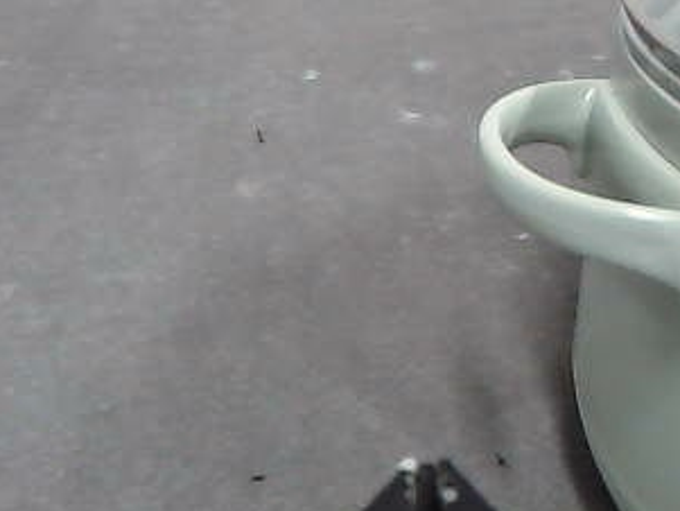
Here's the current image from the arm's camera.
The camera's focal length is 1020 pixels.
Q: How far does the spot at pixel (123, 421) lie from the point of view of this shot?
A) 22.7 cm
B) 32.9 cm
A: B
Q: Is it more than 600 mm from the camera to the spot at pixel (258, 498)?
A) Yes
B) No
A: B
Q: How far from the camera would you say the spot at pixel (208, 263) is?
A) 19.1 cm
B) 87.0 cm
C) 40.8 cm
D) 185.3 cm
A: C
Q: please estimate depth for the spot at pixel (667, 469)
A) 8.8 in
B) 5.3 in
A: A
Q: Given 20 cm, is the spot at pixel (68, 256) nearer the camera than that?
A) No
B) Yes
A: A
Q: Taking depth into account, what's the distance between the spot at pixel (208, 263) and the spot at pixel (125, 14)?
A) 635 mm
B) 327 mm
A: B
